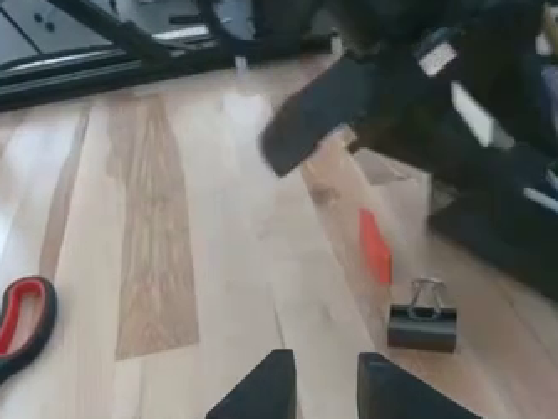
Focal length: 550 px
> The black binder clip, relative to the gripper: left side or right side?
right
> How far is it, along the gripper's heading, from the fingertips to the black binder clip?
approximately 14 cm
